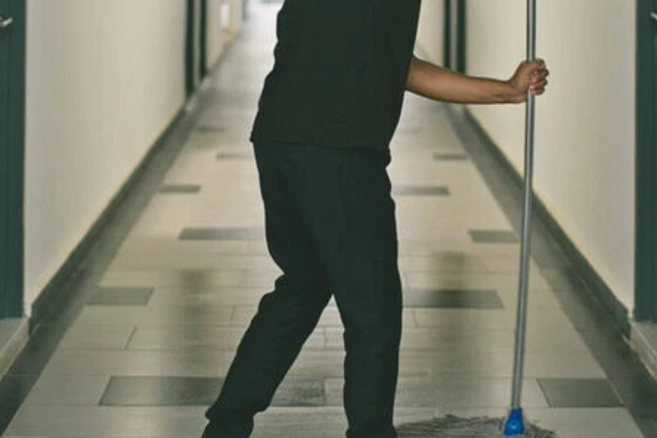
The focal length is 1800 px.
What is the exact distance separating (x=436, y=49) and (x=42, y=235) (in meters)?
9.78

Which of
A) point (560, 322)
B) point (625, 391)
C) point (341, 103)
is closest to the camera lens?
point (341, 103)

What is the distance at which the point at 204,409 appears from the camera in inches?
179

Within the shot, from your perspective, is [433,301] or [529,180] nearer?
[529,180]

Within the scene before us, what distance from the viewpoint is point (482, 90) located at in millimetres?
3845

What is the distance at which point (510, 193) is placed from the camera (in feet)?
27.7

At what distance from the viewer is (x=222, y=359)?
16.8 ft

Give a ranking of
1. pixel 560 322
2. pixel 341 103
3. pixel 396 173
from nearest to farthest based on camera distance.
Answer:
1. pixel 341 103
2. pixel 560 322
3. pixel 396 173

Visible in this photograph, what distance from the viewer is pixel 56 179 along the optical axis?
613 centimetres

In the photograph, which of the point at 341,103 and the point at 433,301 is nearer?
the point at 341,103

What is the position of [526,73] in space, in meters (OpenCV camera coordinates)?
(0.42, -0.31, 3.78)

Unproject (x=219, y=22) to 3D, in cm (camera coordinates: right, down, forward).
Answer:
(-98, -175, 1608)

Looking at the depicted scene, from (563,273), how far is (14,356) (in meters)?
2.17

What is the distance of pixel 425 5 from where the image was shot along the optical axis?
17004 millimetres

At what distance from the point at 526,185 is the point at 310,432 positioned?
0.84 metres

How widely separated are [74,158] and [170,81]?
4.38m

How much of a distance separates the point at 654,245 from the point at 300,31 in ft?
6.79

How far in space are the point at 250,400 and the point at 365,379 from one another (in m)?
0.32

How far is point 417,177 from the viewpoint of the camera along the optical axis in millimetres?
9042

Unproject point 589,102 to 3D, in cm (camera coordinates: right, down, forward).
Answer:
(93, -41, 637)

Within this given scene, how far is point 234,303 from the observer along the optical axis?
5917mm

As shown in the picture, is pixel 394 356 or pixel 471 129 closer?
pixel 394 356

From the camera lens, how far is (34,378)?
192 inches
